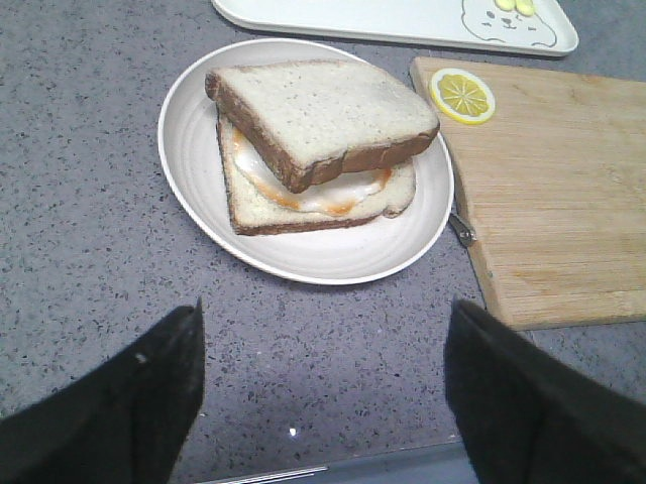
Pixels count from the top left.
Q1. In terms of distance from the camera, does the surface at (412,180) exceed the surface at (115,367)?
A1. Yes.

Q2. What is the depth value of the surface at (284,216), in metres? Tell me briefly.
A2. Somewhere near 0.300 meters.

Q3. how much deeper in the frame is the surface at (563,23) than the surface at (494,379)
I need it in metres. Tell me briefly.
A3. The surface at (563,23) is farther by 0.442 meters.

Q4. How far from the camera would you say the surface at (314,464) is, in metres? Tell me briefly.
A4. Maybe 0.249 meters.

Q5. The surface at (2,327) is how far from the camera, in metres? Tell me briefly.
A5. About 0.243 meters.

